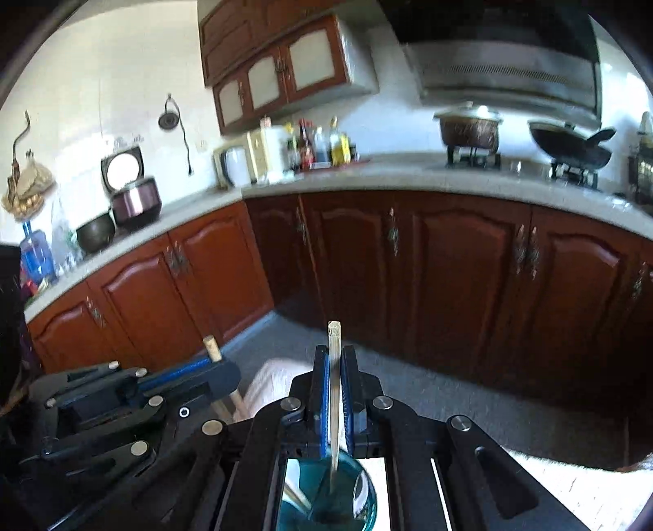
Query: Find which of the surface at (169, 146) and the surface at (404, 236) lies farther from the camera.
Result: the surface at (169, 146)
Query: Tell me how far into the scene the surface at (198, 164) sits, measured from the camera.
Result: 132.7 centimetres
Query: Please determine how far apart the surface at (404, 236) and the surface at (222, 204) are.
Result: 82.0 centimetres
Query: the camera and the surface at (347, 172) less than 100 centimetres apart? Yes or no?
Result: yes
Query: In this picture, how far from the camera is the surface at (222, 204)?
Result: 104.7 centimetres
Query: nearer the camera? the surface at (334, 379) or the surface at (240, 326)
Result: the surface at (334, 379)
